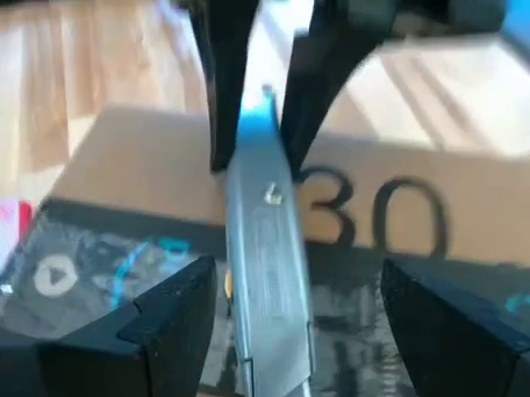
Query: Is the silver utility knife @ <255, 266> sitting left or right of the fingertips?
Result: Left.
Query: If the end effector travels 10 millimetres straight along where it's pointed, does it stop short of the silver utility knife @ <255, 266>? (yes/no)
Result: Yes.
